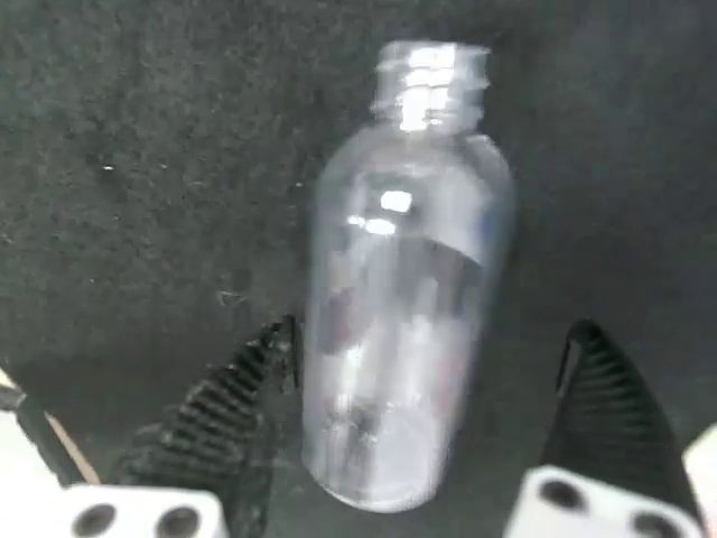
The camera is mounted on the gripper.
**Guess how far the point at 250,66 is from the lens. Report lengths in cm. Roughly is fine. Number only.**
12

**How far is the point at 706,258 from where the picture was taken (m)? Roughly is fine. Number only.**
0.14

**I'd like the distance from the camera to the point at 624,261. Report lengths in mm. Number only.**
138

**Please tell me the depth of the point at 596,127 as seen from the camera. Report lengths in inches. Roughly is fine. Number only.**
5

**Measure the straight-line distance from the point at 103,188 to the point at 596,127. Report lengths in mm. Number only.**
126

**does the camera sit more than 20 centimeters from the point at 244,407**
no

